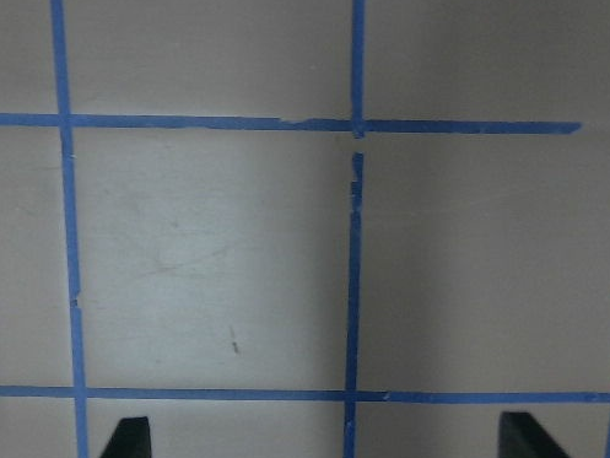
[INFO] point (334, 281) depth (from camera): 19.5 inches
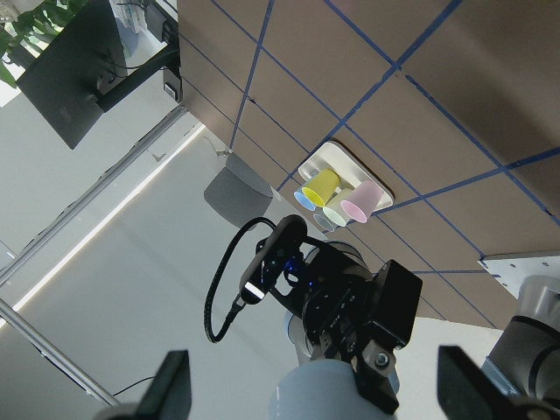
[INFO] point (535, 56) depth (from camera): 18.7 inches
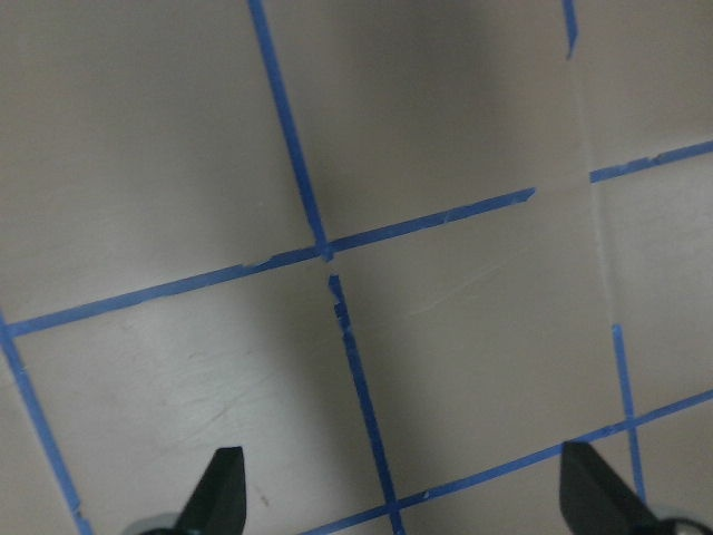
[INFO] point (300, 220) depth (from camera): 15.7 inches
